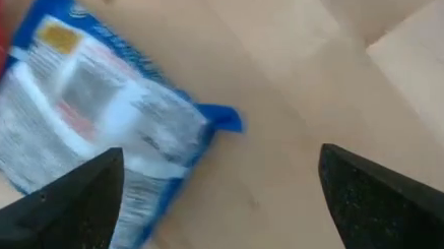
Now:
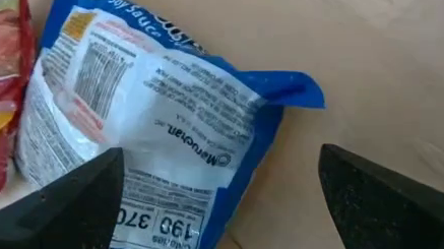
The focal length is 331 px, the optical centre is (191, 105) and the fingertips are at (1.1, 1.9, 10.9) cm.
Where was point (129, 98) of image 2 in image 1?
[117, 112]
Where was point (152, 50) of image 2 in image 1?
[136, 78]
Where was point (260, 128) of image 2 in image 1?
[204, 141]
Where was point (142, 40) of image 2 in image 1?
[126, 68]
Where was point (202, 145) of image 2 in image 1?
[165, 149]
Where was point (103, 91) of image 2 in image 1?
[93, 103]
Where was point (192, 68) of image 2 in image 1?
[166, 97]
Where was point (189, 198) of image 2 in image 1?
[150, 184]
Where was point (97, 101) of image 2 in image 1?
[86, 109]
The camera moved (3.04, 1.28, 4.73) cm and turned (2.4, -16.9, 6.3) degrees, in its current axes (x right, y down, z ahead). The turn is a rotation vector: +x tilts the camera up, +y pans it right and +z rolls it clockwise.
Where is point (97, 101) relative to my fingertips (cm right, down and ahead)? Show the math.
In image 1: (86, 109)
Lens distortion: small
Corrected for the turn = (86, 109) rotated by (-2.4, 16.9, -6.3) degrees = (188, 128)
Disparity in x = 188 - 97 = 91 px
Pixels from centre = 188 - 191 = -3 px
Depth = (focal length * move right - pixels from centre * move ahead) / disparity = (331 * 3.04 - (-3) * 4.73) / 91 = (1006.24 - (-14.19)) / 91 = 1020.43 / 91 = 11.2 cm
Right of the camera = (x - centre x) * depth / focal length = (97 - 191) * 11.2 / 331 = -3.2 cm
Down from the camera = (y - centre y) * depth / focal length = (101 - 105) * 11.2 / 331 = -0.1 cm
Offset = (right, down, depth) - fingertips = (-3.2, -0.1, 11.2) - (1.1, 1.9, 10.9) = (-4.3, -2.0, 0.3) cm
Between the fingers? maybe
